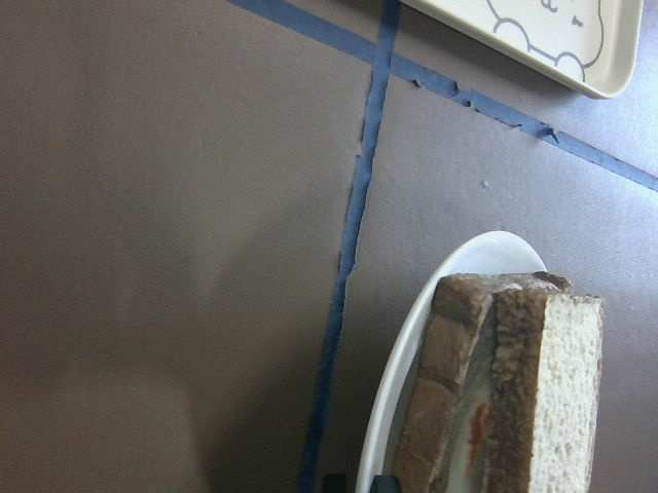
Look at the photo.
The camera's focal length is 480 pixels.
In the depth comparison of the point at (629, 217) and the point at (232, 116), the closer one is the point at (232, 116).
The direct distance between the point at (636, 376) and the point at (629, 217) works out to 12.3cm.
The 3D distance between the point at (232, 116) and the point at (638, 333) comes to 34.0cm.
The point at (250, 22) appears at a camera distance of 18.9cm.
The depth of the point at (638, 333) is 35.8cm.
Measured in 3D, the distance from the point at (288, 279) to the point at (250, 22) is 10.5cm.
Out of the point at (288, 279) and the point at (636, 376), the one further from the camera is the point at (636, 376).
